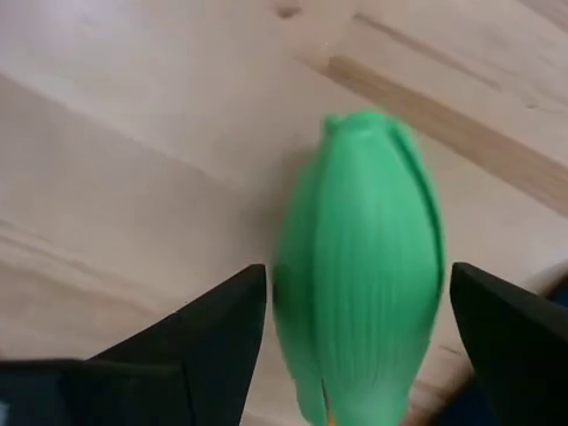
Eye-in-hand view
does the green fruit fall within 2 in of gripper tips
True or false?
Answer: True.
